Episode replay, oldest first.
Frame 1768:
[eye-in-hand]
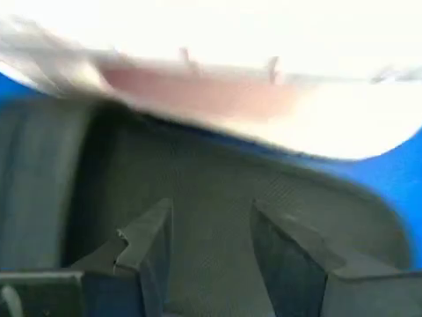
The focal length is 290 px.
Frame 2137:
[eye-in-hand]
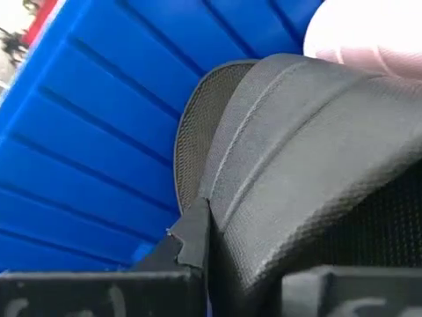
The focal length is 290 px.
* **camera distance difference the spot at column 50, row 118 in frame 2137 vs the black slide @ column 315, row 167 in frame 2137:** 3.1 inches
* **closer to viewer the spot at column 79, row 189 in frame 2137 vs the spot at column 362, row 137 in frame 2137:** the spot at column 362, row 137 in frame 2137
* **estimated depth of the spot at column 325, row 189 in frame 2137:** 2.7 inches
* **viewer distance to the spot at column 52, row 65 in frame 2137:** 5.6 inches
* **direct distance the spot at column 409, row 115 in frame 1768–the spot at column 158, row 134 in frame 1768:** 5.3 inches
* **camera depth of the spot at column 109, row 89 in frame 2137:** 6.3 inches
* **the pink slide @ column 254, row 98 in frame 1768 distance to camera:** 6.5 inches
